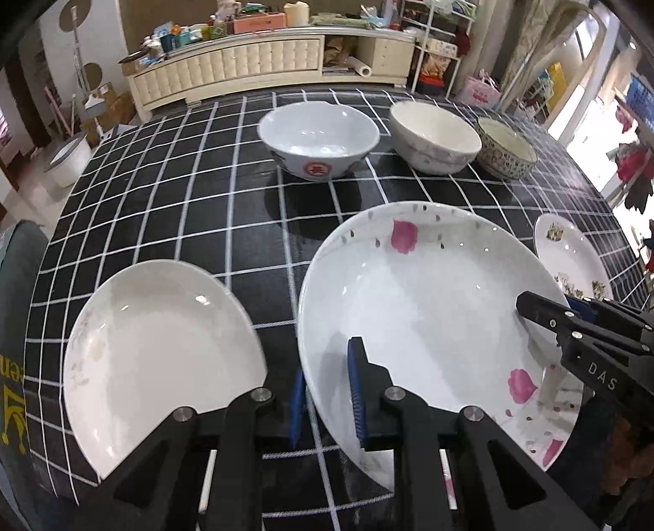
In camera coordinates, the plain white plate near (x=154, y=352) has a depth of 15.0cm.
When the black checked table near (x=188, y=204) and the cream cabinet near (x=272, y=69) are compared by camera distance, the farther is the cream cabinet.
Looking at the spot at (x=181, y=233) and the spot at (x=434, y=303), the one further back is the spot at (x=181, y=233).
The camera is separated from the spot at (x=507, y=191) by 28.4cm.
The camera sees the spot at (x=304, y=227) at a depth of 22.5cm.
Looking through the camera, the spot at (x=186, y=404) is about 13.8cm away.
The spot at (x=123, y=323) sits 14.7cm from the camera.
